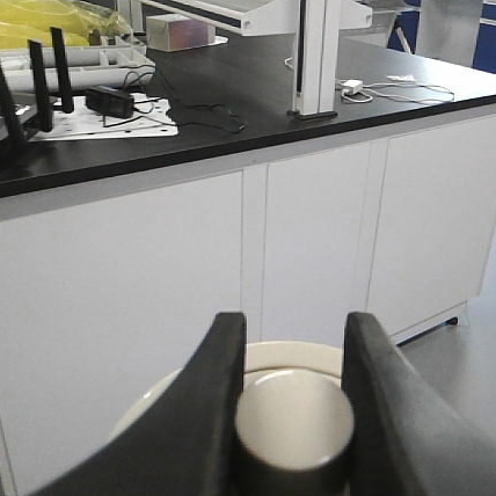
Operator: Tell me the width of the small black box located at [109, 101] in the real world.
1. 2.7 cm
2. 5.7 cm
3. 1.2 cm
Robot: 2.
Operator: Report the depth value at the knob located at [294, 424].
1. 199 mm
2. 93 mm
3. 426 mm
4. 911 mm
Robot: 2.
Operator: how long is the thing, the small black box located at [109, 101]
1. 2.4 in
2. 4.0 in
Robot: 2.
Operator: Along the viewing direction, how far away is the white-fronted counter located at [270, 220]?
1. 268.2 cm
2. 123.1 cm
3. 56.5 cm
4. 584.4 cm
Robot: 2.
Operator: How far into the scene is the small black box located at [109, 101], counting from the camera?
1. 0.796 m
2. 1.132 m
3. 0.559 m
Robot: 2.
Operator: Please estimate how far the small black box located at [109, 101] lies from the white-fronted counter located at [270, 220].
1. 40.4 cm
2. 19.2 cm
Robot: 1.
